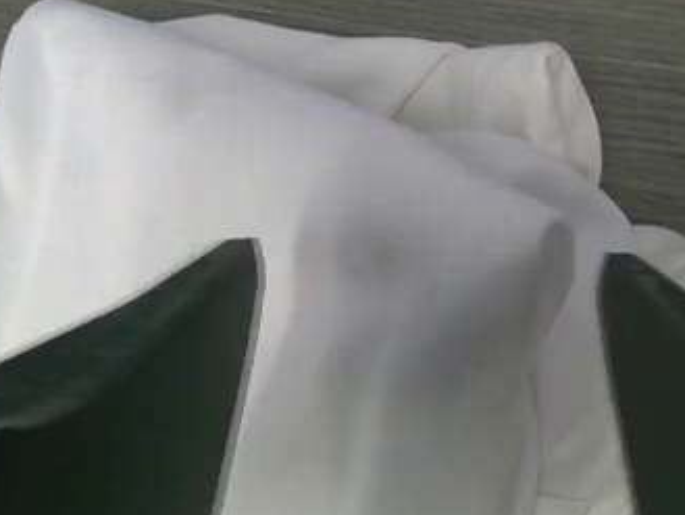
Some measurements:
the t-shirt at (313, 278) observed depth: 19.3 cm
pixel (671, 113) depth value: 23.8 cm
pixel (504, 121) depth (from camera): 21.4 cm
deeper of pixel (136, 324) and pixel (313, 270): pixel (313, 270)
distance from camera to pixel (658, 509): 10.7 cm
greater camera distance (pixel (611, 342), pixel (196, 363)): pixel (611, 342)
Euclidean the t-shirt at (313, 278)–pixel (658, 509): 10.3 cm
